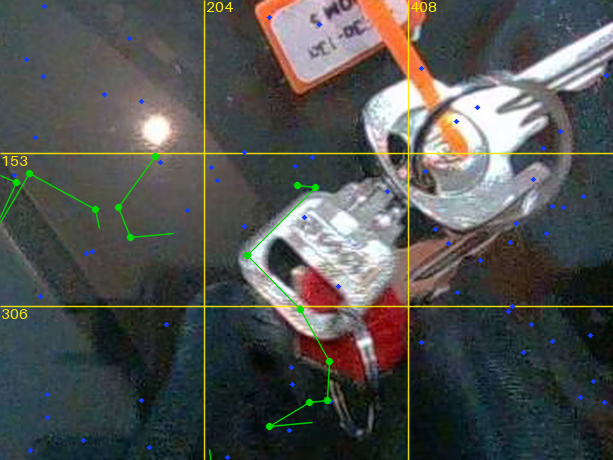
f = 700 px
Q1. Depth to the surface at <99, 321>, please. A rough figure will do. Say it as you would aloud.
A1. one hundred twenty millimetres

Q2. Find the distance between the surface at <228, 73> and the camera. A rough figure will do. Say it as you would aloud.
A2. one hundred twenty-eight millimetres

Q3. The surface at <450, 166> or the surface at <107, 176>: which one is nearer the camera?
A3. the surface at <450, 166>

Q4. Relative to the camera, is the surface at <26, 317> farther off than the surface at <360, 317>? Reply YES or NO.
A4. YES

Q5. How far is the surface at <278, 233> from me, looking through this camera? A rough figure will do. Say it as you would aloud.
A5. ninety-six millimetres

